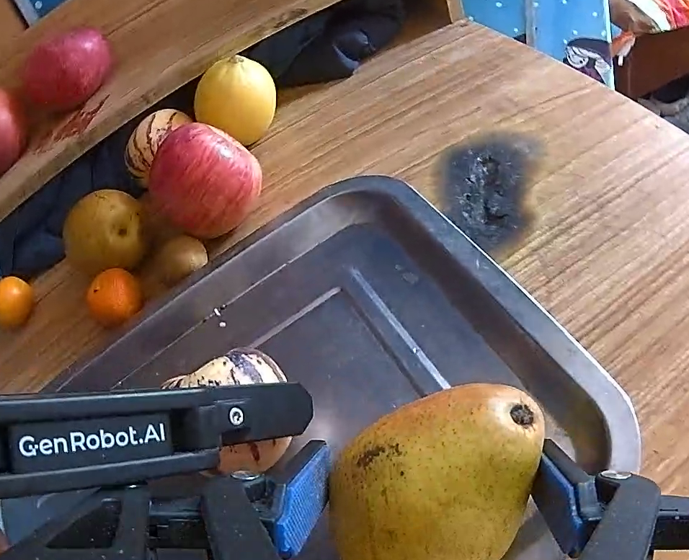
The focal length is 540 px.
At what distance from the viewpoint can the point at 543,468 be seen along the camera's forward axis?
11.1cm

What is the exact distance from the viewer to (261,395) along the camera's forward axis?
0.489 ft

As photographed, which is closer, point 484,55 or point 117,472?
point 117,472

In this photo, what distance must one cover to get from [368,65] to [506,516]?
329 millimetres

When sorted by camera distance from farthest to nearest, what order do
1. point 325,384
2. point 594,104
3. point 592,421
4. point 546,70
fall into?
point 546,70 > point 594,104 > point 325,384 > point 592,421

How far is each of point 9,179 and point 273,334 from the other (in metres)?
0.241

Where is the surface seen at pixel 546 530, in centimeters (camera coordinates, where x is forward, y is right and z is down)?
(14.1, 5.9, 7.5)

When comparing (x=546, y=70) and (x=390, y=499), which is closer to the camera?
(x=390, y=499)

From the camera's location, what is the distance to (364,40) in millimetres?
359

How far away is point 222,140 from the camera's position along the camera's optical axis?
0.259 m

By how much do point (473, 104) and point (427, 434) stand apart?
0.236 metres

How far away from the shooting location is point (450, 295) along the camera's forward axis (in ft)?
0.722

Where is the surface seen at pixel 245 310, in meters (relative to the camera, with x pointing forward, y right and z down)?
(0.256, -0.048, 0.014)

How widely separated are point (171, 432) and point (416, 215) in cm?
15.4

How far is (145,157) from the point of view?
31.4cm

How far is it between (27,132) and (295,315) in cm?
26.8

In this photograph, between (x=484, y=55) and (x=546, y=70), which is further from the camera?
(x=484, y=55)

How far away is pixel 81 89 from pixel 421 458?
0.342m

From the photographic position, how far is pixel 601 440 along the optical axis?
0.501 ft

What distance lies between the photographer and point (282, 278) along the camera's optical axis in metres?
0.261

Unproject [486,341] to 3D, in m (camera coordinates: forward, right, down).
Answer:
(0.203, 0.055, 0.024)

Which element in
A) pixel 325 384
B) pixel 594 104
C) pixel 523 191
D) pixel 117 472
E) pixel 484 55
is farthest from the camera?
pixel 484 55

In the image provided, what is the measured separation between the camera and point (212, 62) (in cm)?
32.3
